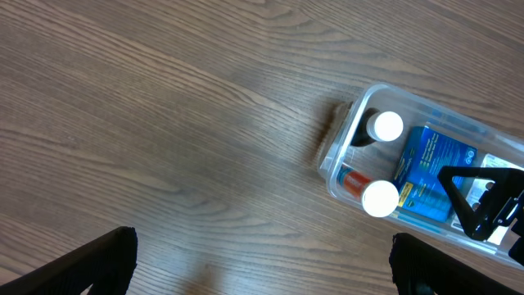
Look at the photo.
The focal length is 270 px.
2.1 inches wide hole, the white cap @ column 381, row 192 pass or not
Return a boolean.
True
Report the depth value at the bottle @ column 381, row 125. Reply in plain English.
Estimated at 10.2 inches.
What is the distance between the white cap @ column 381, row 192 and the bottle @ column 381, row 125, measured point to point? Reply in plain English.
Around 2.6 inches.
